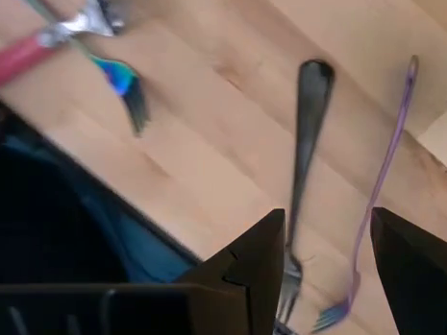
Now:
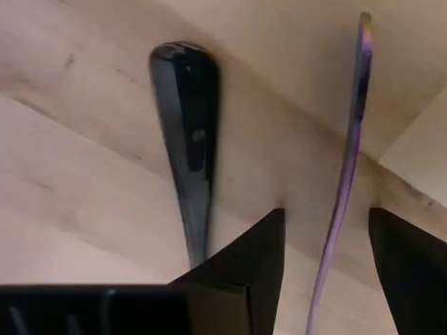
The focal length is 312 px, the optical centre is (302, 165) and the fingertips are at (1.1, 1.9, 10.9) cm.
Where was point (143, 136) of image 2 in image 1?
[285, 109]
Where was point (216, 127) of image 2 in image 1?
[325, 109]
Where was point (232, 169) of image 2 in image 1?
[329, 132]
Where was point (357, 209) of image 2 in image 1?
[398, 167]
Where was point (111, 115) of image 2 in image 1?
[271, 94]
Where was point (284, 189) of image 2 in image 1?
[356, 148]
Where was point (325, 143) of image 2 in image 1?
[385, 123]
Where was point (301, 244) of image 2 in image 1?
[359, 182]
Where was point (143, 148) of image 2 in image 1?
[284, 115]
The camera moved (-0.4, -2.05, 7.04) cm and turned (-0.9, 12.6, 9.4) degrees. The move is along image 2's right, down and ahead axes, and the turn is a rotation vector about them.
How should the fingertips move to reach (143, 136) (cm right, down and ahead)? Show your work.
In image 1: (285, 109)
Lens distortion: small
Without the rotation = (285, 109) rotated by (0.9, -12.6, -9.4) degrees = (204, 111)
Parallax in x = 204 - 143 = 61 px
Pixels from centre = 204 - 302 = -98 px
Depth = (focal length × move right - pixels from centre × move ahead) / parallax = (312 × (-0.4) - (-98) × 7.04) / 61 = (-124.8 - (-689.92)) / 61 = 565.12 / 61 = 9.3 cm
Right of the camera = (x - centre x) × depth / focal length = (143 - 302) × 9.3 / 312 = -4.7 cm
Down from the camera = (y - centre y) × depth / focal length = (136 - 165) × 9.3 / 312 = -0.9 cm
From the fingertips = (right, down, depth) - fingertips = (-4.7, -0.9, 9.3) - (1.1, 1.9, 10.9) = (-5.8, -2.8, -1.6) cm
If I closed now, would that point be between the fingertips? no
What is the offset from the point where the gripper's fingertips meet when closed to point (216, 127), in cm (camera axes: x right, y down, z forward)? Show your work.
In image 1: (325, 109)
Lens distortion: small
Without the rotation = (325, 109) rotated by (0.9, -12.6, -9.4) degrees = (246, 106)
Parallax in x = 246 - 216 = 30 px
Pixels from centre = 246 - 302 = -56 px
Depth = (focal length × move right - pixels from centre × move ahead) / parallax = (312 × (-0.4) - (-56) × 7.04) / 30 = (-124.8 - (-394.24)) / 30 = 269.44 / 30 = 9.0 cm
Right of the camera = (x - centre x) × depth / focal length = (216 - 302) × 9.0 / 312 = -2.5 cm
Down from the camera = (y - centre y) × depth / focal length = (127 - 165) × 9.0 / 312 = -1.1 cm
From the fingertips = (right, down, depth) - fingertips = (-2.5, -1.1, 9.0) - (1.1, 1.9, 10.9) = (-3.6, -3.0, -1.9) cm
If I closed now, would that point be between the fingertips? no
